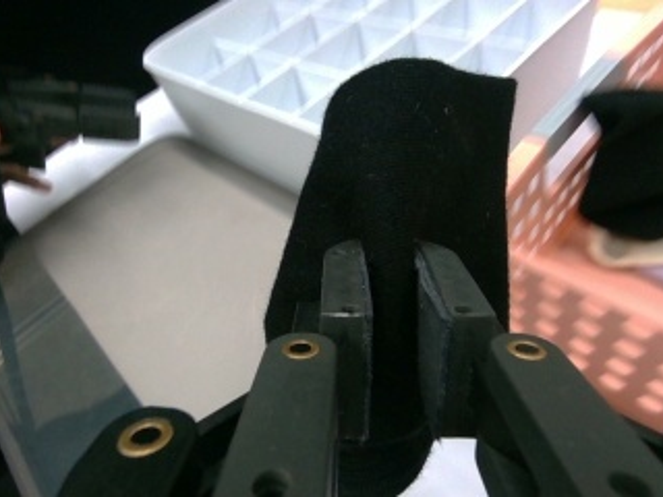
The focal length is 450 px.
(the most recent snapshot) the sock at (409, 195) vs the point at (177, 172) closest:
The sock at (409, 195).
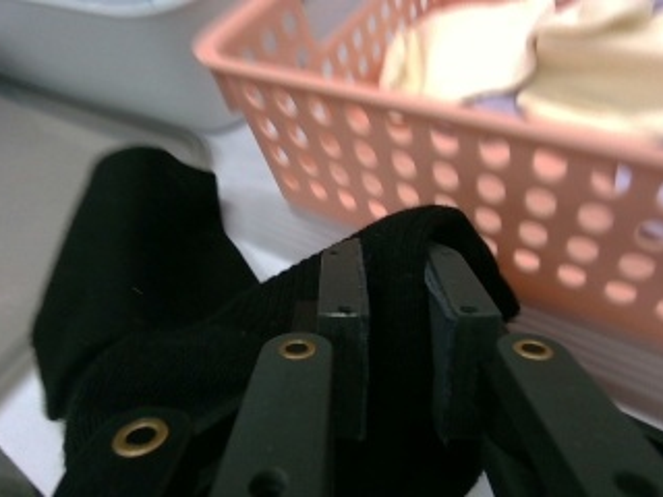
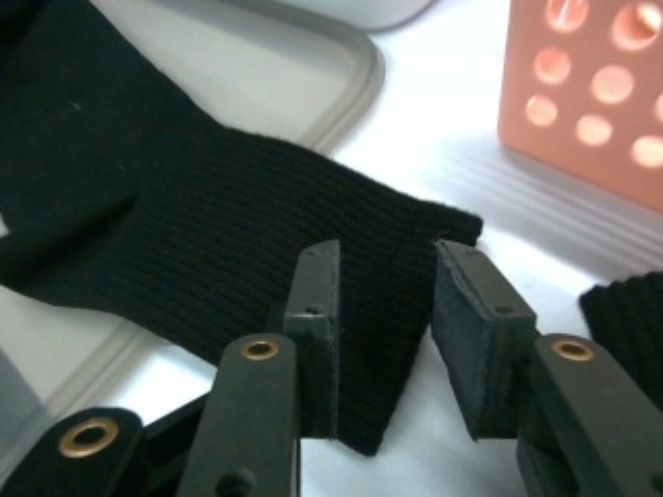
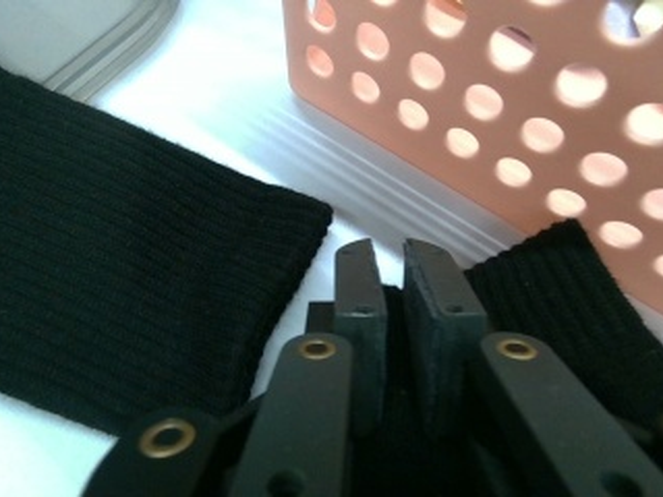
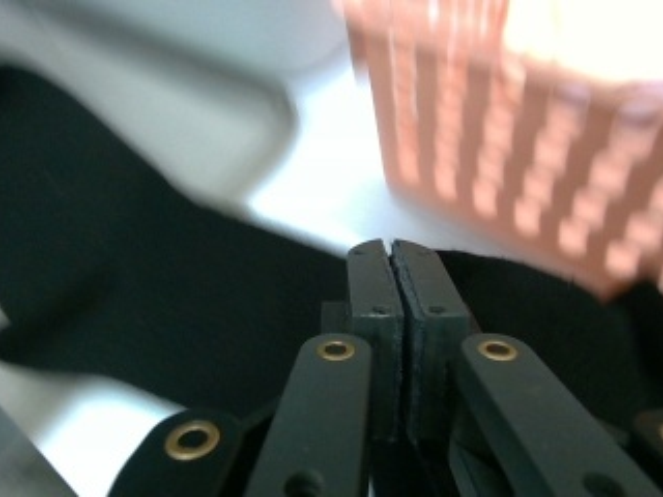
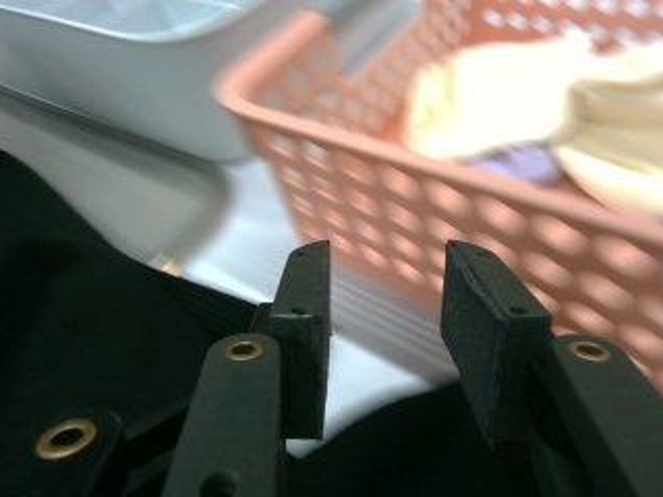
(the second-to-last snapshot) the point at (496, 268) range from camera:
5.8 inches.
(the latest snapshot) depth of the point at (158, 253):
8.7 inches.
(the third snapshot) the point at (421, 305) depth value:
4.1 inches.
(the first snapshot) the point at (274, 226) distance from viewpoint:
12.8 inches.
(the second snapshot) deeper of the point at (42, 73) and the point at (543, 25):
The point at (42, 73).
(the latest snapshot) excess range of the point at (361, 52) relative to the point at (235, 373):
5.9 inches.
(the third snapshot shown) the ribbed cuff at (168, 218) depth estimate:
5.9 inches.
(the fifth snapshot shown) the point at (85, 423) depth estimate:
6.0 inches.
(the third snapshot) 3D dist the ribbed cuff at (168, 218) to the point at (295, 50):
3.7 inches.
